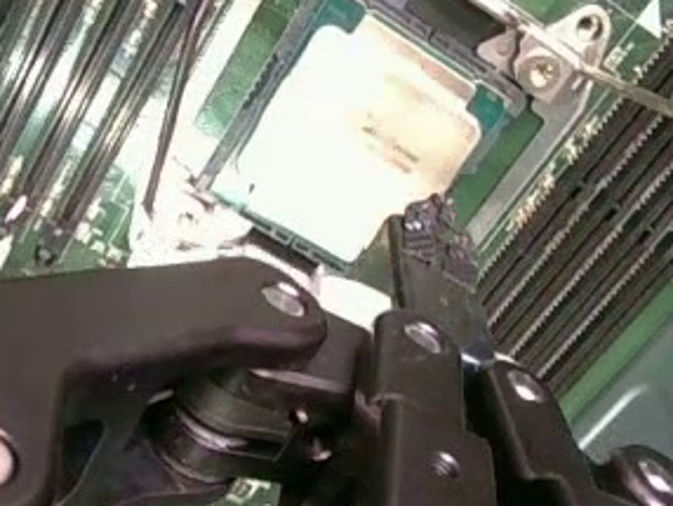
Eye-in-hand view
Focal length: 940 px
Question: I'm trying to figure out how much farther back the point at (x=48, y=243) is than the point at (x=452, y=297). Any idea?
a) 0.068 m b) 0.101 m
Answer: a

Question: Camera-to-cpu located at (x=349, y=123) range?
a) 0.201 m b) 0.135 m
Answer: a

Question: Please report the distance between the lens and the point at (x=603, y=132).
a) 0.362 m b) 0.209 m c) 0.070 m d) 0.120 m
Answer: b

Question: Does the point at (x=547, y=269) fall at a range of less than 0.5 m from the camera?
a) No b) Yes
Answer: b

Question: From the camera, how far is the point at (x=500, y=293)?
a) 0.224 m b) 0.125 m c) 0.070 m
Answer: a

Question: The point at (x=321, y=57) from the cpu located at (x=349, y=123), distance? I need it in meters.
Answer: 0.015 m

